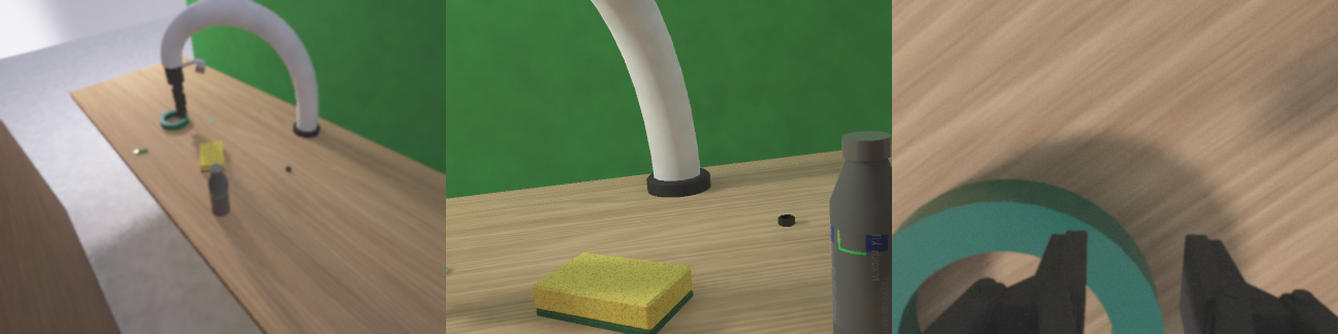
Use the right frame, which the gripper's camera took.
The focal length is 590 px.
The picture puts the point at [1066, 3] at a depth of 195mm.
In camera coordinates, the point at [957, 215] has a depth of 189mm.
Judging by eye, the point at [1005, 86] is 202mm from the camera.
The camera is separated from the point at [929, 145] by 207mm.
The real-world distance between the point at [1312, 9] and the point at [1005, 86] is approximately 105mm.
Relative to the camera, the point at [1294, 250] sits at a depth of 224mm.
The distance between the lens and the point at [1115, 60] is 201mm.
